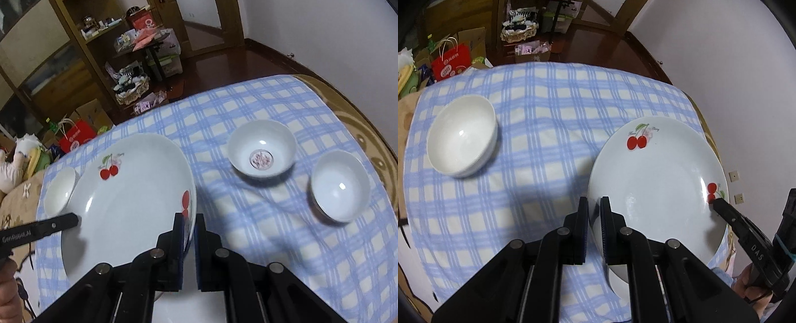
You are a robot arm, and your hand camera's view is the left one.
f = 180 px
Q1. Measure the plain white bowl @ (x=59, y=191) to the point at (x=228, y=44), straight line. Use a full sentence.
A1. Measured point to point, the plain white bowl @ (x=59, y=191) and the point at (x=228, y=44) are 213.1 cm apart.

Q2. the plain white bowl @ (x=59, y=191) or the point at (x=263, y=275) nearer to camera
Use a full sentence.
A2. Between the plain white bowl @ (x=59, y=191) and the point at (x=263, y=275), the lens is nearest to the point at (x=263, y=275).

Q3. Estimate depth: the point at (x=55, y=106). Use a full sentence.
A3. From where the picture was taken, the point at (x=55, y=106) is about 108.7 cm away.

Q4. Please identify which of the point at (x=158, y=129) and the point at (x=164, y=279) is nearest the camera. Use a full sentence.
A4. Between the point at (x=158, y=129) and the point at (x=164, y=279), the one that comes first in depth is the point at (x=164, y=279).

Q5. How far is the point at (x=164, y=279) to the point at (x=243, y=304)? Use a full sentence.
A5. The Euclidean distance from the point at (x=164, y=279) to the point at (x=243, y=304) measures 3.4 cm.

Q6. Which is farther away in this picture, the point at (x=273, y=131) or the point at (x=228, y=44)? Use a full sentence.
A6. Out of the point at (x=273, y=131) and the point at (x=228, y=44), the one further from the camera is the point at (x=228, y=44).

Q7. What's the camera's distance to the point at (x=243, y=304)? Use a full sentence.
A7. From the lens, the point at (x=243, y=304) is about 4.3 cm away.

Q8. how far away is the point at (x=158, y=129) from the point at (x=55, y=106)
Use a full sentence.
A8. The distance of the point at (x=55, y=106) from the point at (x=158, y=129) is about 137.2 cm.

